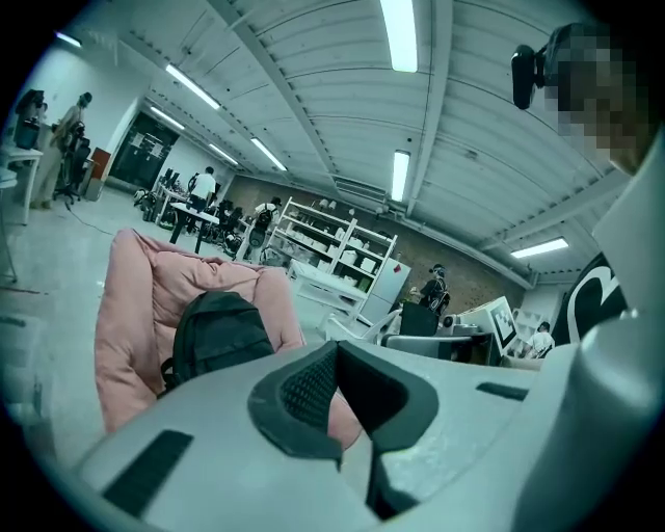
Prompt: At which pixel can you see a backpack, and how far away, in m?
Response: (215, 331), 0.29 metres

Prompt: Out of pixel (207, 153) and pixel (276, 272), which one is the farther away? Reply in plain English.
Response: Pixel (207, 153) sits farther back.

